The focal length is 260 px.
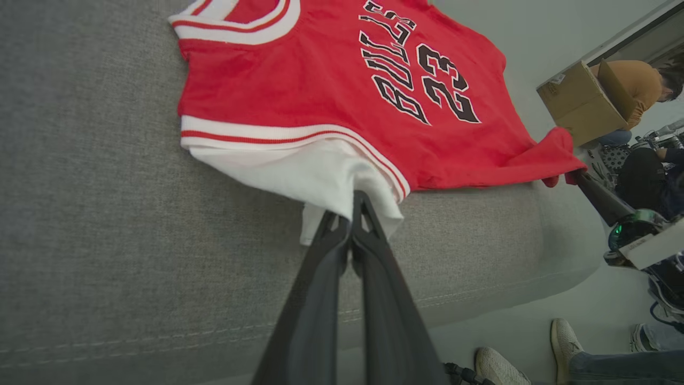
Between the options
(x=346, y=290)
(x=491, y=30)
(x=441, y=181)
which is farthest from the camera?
(x=491, y=30)

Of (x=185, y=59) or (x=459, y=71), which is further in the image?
(x=459, y=71)

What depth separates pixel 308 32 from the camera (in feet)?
0.63

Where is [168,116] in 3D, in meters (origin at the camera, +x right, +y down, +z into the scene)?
(-0.086, -0.034, 0.129)

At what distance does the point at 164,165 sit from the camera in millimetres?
123

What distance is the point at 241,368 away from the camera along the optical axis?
0.460 ft

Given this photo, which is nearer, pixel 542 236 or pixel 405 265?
pixel 405 265

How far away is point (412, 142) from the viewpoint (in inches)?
7.93

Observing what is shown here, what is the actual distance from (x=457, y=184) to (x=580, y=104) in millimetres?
1061

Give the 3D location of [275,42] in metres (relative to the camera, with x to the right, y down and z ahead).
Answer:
(-0.043, -0.094, 0.172)

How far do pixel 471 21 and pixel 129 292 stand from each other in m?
0.93

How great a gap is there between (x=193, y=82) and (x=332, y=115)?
8.0 cm

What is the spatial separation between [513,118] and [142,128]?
0.38 metres

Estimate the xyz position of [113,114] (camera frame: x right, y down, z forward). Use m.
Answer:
(-0.105, -0.032, 0.117)

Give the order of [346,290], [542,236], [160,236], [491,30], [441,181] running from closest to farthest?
[160,236] < [346,290] < [441,181] < [542,236] < [491,30]

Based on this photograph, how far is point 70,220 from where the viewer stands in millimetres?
101

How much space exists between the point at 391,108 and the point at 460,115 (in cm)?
10.0

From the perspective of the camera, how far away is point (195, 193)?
127mm

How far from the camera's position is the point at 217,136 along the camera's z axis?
0.13 meters

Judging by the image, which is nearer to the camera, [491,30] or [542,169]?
[542,169]

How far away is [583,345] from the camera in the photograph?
78.5 cm

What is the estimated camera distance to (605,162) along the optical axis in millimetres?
1756

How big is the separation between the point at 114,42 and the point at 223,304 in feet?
0.47
